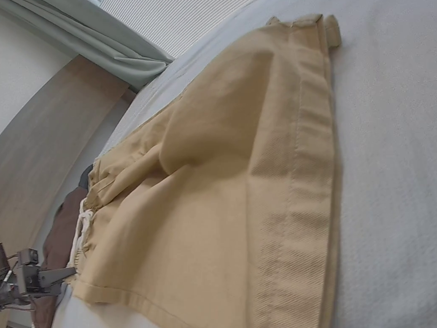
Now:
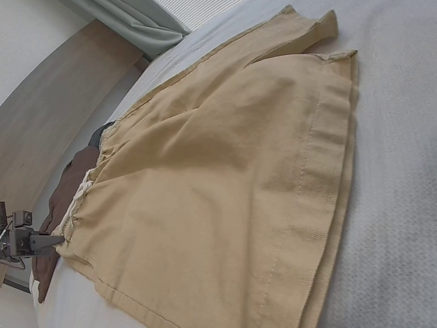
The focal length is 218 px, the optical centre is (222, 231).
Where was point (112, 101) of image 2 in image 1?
[102, 135]
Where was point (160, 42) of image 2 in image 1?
[145, 73]
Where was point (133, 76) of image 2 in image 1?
[122, 108]
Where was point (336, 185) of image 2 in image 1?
moved
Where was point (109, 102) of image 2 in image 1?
[99, 137]
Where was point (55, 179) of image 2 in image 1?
[51, 220]
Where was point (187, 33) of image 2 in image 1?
[170, 61]
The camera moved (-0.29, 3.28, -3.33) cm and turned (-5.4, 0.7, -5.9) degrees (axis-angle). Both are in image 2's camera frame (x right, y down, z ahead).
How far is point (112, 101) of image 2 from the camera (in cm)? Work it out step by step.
Match in image 1: (102, 135)
Lens distortion: too large to triangulate
Depth by eye ≈ 100.2 cm
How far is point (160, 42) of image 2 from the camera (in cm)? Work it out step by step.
Match in image 1: (145, 73)
Lens distortion: too large to triangulate
Depth by eye ≈ 94.0 cm
